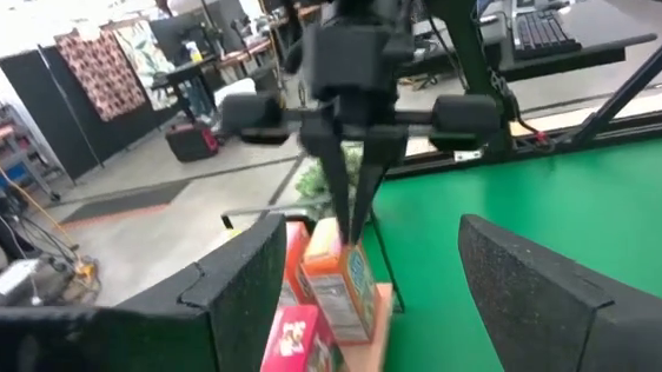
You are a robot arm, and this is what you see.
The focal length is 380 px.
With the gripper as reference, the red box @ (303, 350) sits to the left.
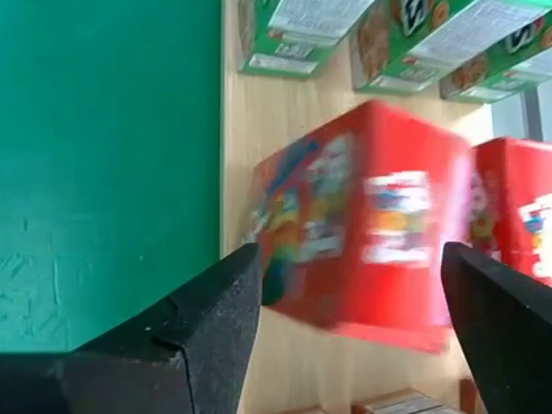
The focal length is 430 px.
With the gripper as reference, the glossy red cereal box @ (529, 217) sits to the right.
